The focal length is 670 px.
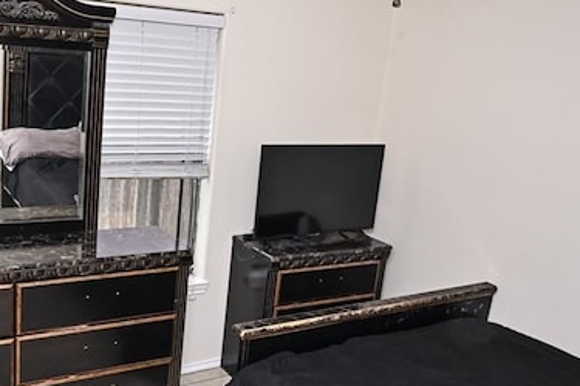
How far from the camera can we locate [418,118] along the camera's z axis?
407 centimetres

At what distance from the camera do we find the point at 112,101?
3.30 meters

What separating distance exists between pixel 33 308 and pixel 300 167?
170 cm

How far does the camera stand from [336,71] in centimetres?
404

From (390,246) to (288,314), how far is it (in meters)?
0.82

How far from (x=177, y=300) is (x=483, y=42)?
209cm

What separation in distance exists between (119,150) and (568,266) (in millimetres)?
2265

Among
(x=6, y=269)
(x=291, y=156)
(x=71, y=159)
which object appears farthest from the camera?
(x=291, y=156)

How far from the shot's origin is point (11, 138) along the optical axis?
299 cm

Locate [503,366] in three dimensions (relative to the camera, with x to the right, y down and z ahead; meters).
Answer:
(0.93, 0.77, 3.03)

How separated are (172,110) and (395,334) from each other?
5.23 feet

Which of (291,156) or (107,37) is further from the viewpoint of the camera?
(291,156)

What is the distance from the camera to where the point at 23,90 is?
2.98 m

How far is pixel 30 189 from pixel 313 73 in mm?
1734

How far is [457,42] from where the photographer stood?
3.85 m

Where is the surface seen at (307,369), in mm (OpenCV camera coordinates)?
(68, 715, 2707)

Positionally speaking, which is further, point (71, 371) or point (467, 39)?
point (467, 39)

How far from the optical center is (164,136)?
353cm

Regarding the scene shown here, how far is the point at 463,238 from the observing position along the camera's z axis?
152 inches

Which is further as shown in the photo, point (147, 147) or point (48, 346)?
point (147, 147)

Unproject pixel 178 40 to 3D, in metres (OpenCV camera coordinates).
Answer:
(-0.57, -0.77, 3.44)

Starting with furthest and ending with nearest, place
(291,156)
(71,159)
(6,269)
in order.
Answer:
(291,156), (71,159), (6,269)

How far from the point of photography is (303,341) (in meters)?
2.94
